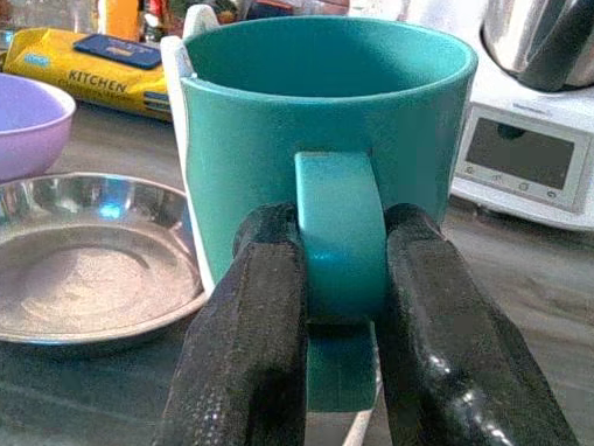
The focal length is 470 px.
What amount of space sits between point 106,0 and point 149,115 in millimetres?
234

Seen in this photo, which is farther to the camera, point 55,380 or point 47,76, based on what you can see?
point 47,76

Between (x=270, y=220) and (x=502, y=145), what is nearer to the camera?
(x=270, y=220)

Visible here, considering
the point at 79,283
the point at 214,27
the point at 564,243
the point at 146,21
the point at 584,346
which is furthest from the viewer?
the point at 146,21

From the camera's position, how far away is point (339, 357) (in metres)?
0.09

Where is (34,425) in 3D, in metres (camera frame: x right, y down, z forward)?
(-0.104, 0.080, 0.189)

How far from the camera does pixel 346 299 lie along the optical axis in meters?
0.08

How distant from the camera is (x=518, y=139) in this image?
18.30 inches

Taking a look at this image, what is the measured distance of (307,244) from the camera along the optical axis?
78 mm

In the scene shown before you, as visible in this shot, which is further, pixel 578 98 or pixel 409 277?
pixel 578 98

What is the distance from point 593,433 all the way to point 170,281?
23.5 centimetres

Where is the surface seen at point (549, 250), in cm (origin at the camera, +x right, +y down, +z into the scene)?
(23.0, 2.5, 43.8)

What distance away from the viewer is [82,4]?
75.4 cm

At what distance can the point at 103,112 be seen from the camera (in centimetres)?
51.2

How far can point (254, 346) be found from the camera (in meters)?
0.06

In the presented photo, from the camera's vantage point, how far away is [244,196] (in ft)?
0.35

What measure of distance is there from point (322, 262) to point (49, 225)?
0.26m

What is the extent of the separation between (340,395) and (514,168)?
42.4 cm

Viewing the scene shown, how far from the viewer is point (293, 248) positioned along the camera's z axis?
7.6 centimetres

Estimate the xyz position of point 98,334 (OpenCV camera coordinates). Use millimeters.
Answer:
(-82, 46, 196)

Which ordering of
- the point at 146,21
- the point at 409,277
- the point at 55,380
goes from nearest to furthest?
the point at 409,277, the point at 55,380, the point at 146,21

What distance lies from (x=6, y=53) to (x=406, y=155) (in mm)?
564

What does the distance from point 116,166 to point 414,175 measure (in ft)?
1.14
